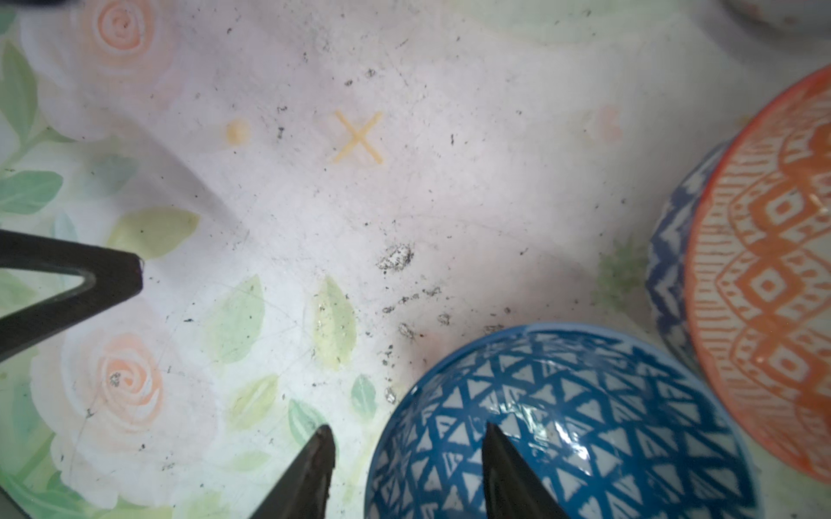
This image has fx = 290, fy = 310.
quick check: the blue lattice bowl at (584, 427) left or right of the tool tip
right
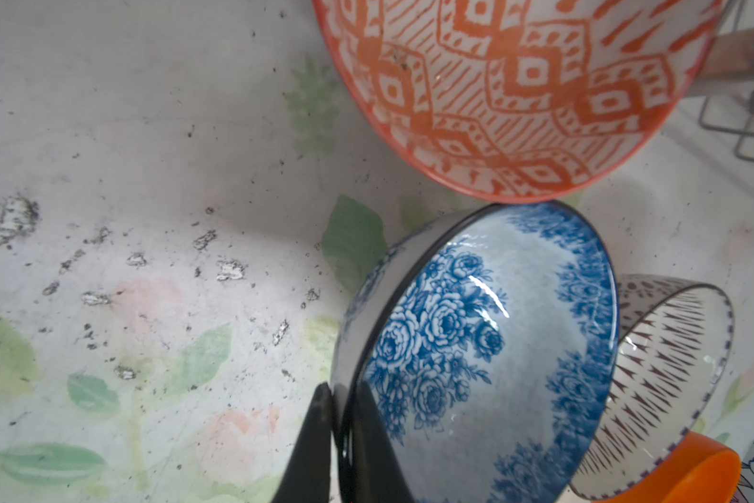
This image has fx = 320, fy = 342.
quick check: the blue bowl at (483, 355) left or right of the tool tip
right
